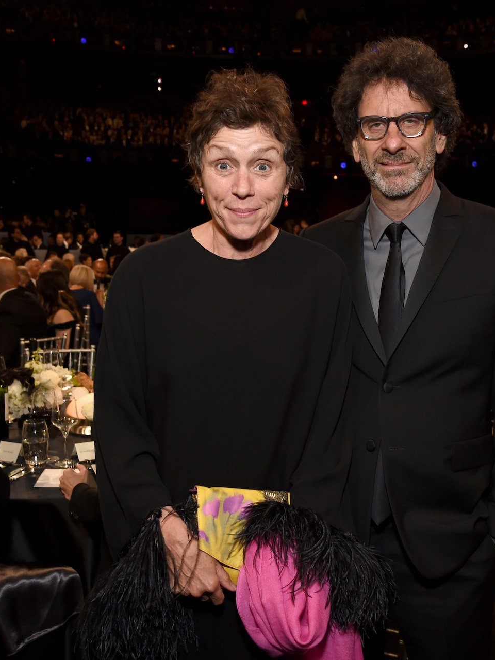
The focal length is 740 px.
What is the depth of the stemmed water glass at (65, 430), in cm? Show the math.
Endpoints: (62, 400), (70, 464)
True span: about 26.3 cm
Span in the image = sqrt((70 - 62)^2 + (464 - 400)^2) = 64 px
Depth = focal length * true span / span in the image = 740 * 26.3 / 64 = 304.1 cm
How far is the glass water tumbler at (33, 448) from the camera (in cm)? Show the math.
Endpoints: (34, 418), (34, 471)
True span: about 21.2 cm
Span in the image = 471 - 418 = 53 px
Depth = focal length * true span / span in the image = 740 * 21.2 / 53 = 296.0 cm
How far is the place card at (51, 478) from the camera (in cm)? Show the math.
Endpoints: (34, 486), (64, 470)
True span: about 12.8 cm
Span in the image = sqrt((64 - 34)^2 + (486 - 470)^2) = 34 px
Depth = focal length * true span / span in the image = 740 * 12.8 / 34 = 278.6 cm
